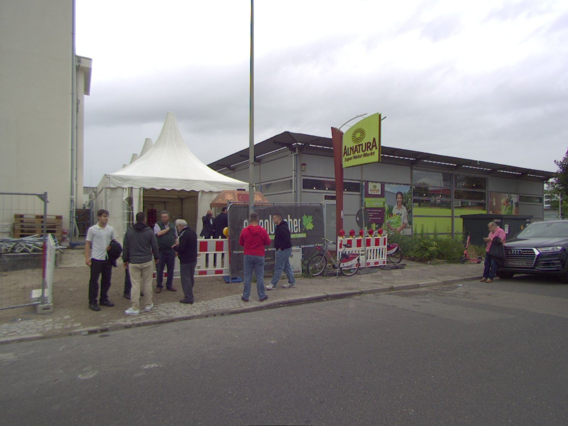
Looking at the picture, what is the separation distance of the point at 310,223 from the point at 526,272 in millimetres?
7049

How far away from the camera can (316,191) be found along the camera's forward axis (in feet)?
54.6

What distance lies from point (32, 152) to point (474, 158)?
2145cm

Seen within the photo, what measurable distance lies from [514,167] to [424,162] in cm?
807

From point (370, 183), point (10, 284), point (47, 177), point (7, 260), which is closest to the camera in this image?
point (10, 284)

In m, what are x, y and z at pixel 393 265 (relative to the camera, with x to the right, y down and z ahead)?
(3.63, 1.67, 11.65)

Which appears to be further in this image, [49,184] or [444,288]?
[49,184]

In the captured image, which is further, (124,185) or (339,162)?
(339,162)

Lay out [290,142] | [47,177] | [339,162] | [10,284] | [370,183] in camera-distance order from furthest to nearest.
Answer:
[370,183] → [290,142] → [339,162] → [47,177] → [10,284]

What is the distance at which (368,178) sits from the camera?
60.1 feet

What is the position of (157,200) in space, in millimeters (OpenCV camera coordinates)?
(-9554, -948, 26230)

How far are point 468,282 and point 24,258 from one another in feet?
38.4

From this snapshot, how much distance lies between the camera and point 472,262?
12.9 meters

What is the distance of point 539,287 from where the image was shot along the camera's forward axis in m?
8.22

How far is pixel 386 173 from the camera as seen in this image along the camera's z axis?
751 inches

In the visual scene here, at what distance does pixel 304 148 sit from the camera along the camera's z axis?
643 inches

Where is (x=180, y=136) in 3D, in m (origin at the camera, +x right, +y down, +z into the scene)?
(-4.20, -3.00, 14.18)

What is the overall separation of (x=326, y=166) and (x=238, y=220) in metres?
8.96

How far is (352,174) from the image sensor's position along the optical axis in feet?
58.6

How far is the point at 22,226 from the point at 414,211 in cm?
1824

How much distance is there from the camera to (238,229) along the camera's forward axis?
8.86 metres

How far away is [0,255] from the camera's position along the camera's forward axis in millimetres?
8829

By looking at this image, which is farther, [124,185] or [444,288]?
[124,185]
